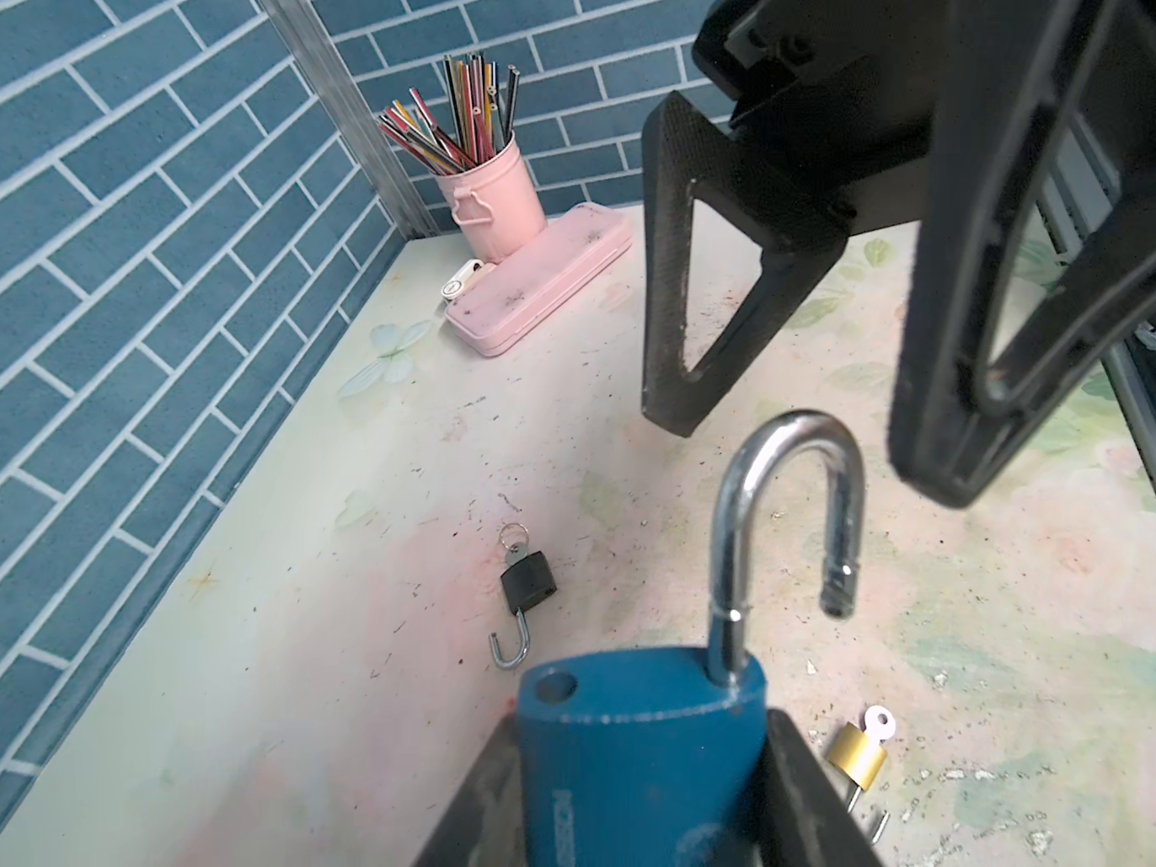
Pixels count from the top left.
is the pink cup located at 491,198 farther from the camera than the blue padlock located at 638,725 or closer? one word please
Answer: farther
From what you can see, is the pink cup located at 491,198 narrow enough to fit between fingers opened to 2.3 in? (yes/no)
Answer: no
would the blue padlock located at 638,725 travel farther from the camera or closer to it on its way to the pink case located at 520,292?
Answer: farther
